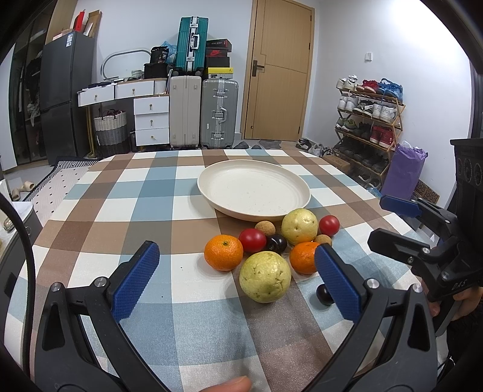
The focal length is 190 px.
Question: Which side edge of the image, right or left, would the shoe rack at x=339, y=131 reach first if pushed sideways along the shortest route out?
Answer: Right.

Question: If this photo were rotated 180 degrees, would the shoe rack at x=339, y=131 end up left of centre?
Answer: Yes.

